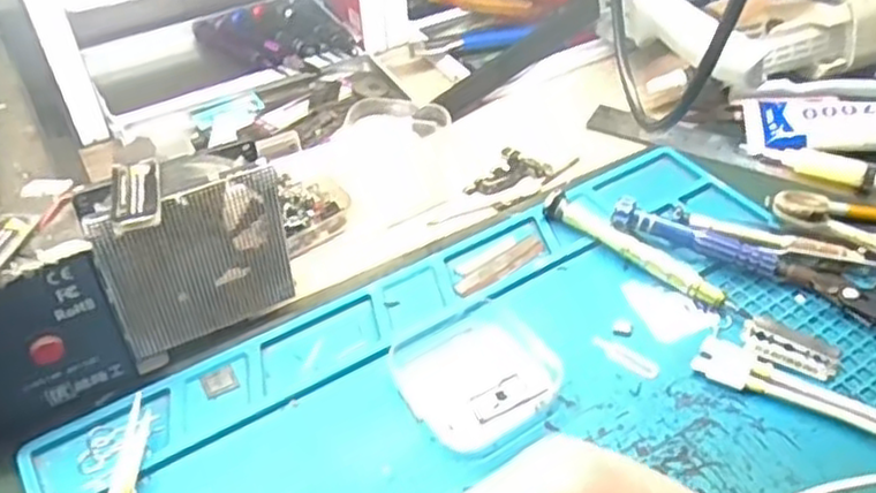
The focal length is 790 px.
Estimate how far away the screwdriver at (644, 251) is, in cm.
40.4
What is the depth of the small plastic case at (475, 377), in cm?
35.4
